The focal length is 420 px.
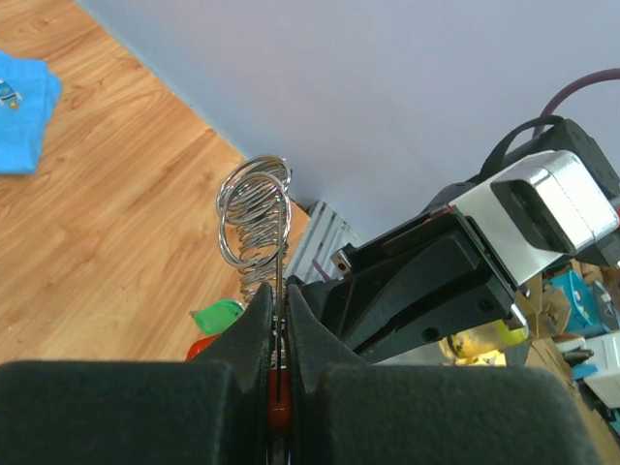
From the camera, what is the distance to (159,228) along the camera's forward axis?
23.94 inches

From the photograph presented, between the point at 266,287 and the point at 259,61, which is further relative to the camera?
the point at 259,61

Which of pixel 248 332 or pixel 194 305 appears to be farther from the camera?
pixel 194 305

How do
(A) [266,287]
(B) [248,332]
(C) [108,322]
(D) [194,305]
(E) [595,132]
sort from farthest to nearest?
(E) [595,132], (D) [194,305], (C) [108,322], (A) [266,287], (B) [248,332]

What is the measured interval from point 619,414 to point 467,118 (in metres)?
3.374

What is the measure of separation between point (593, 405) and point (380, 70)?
11.345ft

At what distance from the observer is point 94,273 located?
1.695ft

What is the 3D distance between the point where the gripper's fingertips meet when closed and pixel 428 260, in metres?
0.106

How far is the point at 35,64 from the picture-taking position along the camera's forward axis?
0.553m

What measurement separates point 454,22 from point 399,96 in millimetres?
132

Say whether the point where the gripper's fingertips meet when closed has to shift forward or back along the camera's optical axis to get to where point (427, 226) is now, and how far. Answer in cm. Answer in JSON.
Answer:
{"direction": "forward", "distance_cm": 8.6}

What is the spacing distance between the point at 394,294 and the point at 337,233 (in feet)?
2.116

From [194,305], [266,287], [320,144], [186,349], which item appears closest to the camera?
[266,287]

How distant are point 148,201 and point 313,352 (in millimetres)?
590

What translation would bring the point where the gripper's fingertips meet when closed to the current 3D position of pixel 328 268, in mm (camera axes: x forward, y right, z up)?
(662, 45, -50)

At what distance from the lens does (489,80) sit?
64.5 cm

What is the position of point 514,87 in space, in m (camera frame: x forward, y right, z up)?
(0.643, 0.304, 0.216)

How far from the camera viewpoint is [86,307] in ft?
1.617

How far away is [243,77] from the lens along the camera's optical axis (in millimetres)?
749

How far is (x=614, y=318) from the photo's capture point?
128.15 inches

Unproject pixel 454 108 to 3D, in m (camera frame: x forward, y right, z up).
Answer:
(0.687, 0.231, 0.200)

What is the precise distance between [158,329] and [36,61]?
41.0 cm

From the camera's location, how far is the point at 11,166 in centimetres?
48.5

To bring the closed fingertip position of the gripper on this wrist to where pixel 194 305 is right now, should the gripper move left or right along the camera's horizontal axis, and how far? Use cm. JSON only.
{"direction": "left", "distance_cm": 15.7}

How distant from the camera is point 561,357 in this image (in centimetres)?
311.3

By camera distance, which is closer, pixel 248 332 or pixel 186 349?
pixel 248 332

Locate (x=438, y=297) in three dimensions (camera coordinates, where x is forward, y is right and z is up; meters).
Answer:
(0.232, 0.069, -0.036)
